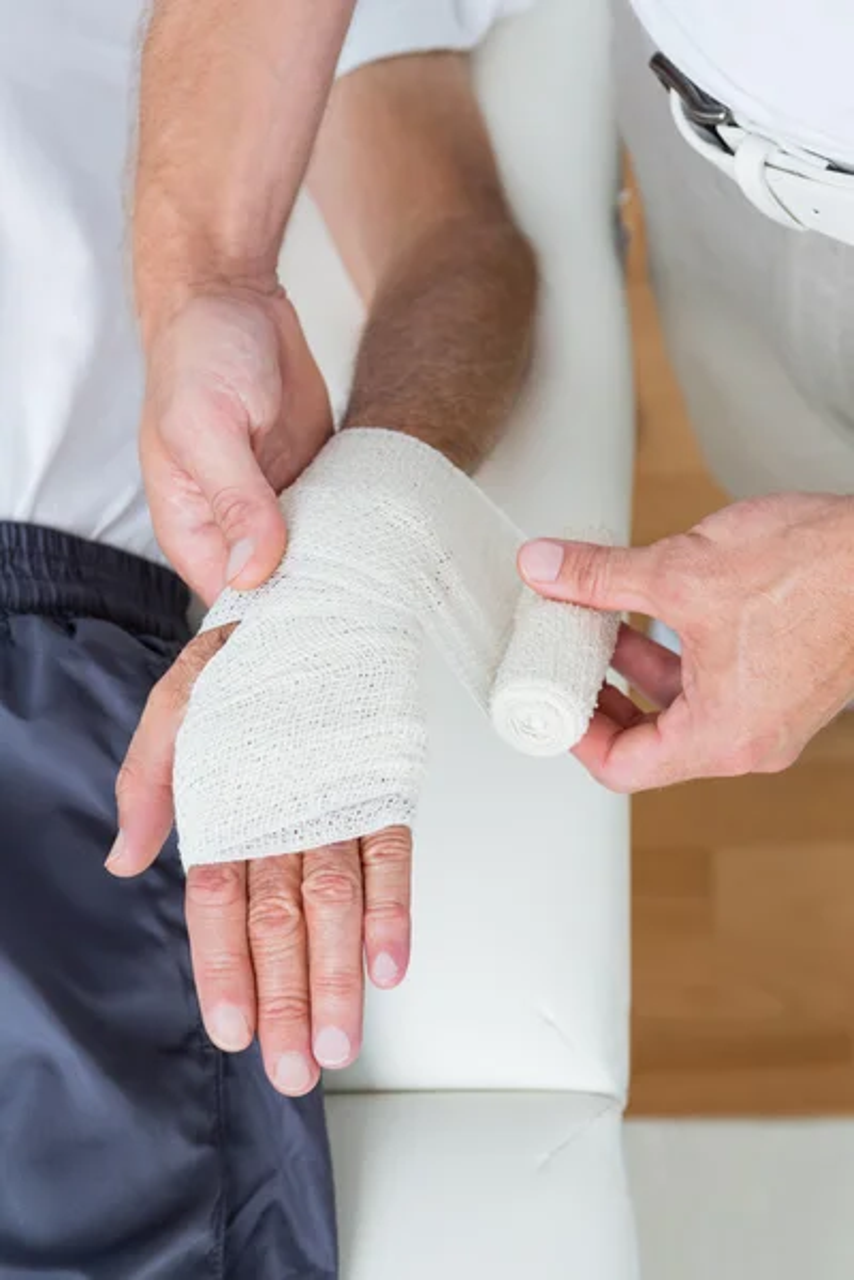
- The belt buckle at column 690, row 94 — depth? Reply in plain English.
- Roughly 0.807 metres from the viewpoint.
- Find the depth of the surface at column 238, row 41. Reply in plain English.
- I'd say 0.857 metres.
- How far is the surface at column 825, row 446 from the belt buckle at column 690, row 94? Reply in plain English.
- About 0.219 metres apart.
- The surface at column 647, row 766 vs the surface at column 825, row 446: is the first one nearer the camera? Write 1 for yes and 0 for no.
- 1
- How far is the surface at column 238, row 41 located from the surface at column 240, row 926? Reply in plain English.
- Around 0.349 metres.
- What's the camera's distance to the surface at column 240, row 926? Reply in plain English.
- Approximately 0.750 metres.
